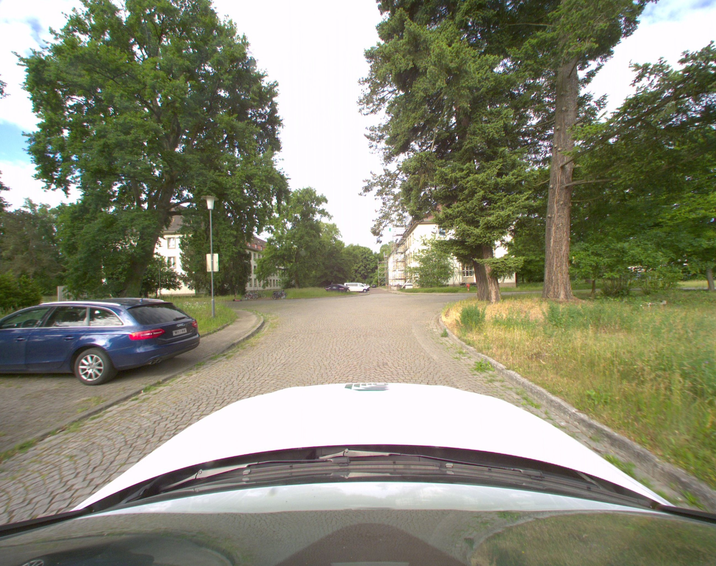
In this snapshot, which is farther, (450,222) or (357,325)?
(450,222)

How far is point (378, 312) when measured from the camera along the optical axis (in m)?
13.8

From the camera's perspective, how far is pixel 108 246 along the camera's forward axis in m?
16.9

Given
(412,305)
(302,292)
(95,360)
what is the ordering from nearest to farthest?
(95,360) → (412,305) → (302,292)

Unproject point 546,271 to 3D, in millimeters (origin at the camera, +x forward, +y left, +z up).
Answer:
(11919, -8156, 430)

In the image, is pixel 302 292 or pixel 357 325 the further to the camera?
pixel 302 292

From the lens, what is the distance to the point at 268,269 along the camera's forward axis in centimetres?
5228

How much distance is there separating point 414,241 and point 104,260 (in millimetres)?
43209

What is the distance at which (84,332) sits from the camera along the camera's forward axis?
184 inches

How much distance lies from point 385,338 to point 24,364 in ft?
23.6

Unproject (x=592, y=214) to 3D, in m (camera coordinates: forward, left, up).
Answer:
(13.29, -11.37, 3.27)

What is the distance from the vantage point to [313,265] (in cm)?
5438

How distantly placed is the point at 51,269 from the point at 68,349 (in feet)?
282

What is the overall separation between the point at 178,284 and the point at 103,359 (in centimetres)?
4236

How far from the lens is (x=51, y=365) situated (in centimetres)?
479

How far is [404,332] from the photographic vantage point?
841 cm

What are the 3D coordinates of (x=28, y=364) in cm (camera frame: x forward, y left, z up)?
(470, 587, -143)

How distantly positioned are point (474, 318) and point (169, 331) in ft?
24.0

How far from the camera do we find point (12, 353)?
4.71 m

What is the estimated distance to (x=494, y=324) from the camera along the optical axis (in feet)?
22.9

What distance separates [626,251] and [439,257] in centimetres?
3048

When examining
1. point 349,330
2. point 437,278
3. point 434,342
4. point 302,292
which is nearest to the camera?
point 434,342
